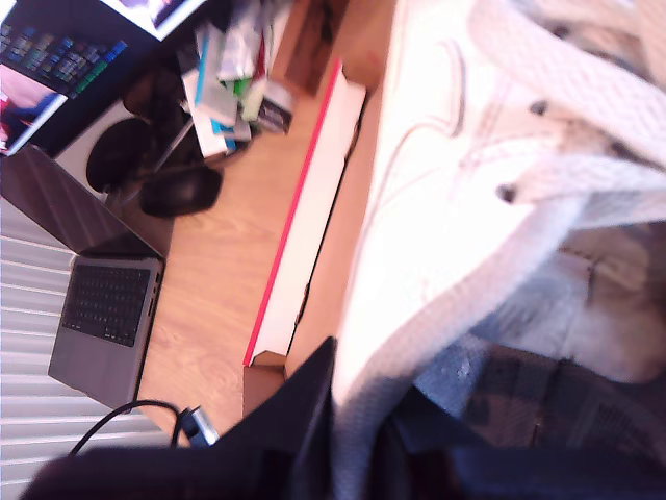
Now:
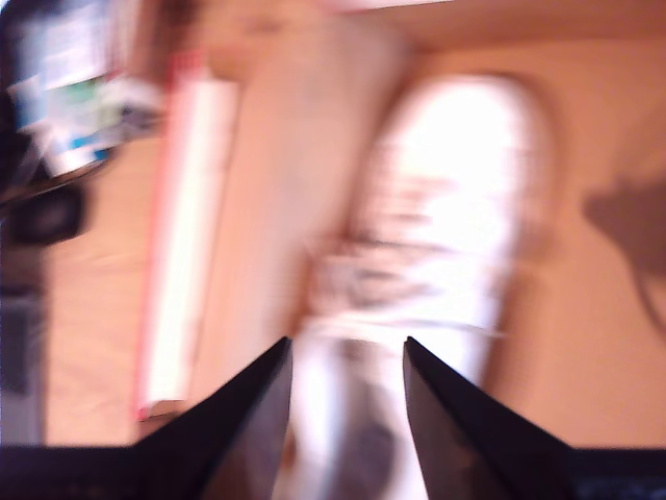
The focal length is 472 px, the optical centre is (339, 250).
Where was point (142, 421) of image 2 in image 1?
[243, 363]
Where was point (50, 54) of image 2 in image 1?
[212, 56]
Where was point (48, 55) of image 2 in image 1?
[210, 56]
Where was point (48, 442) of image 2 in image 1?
[142, 389]
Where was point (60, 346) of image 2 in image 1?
[168, 305]
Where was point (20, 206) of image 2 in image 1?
[155, 183]
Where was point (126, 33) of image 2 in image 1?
[276, 44]
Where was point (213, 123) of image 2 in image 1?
[341, 118]
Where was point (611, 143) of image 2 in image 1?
out of view
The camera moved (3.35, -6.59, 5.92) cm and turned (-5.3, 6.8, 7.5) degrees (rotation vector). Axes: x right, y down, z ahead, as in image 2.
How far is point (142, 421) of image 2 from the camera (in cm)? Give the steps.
Same point in image 1: (243, 363)
Lens distortion: small
Without the rotation = (243, 363) rotated by (5.3, -6.8, -7.5) degrees = (199, 336)
Parallax in y = 336 - 421 = -85 px
Pixels from centre = 336 - 250 = 86 px
Depth = (focal length * move down - pixels from centre * move ahead) / parallax = (472 * (-6.59) - 86 * 5.92) / (-85) = (-3110.48 - 509.12) / (-85) = -3619.6 / (-85) = 42.6 cm
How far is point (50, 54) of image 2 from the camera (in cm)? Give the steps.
Same point in image 1: (212, 56)
Lens distortion: small
Without the rotation = (212, 56) rotated by (5.3, -6.8, -7.5) degrees = (113, 17)
Parallax in x = 113 - 50 = 63 px
Pixels from centre = 113 - 339 = -226 px
Depth = (focal length * move right - pixels from centre * move ahead) / parallax = (472 * 3.35 - (-226) * 5.92) / 63 = (1581.2 - (-1337.92)) / 63 = 2919.12 / 63 = 46.3 cm
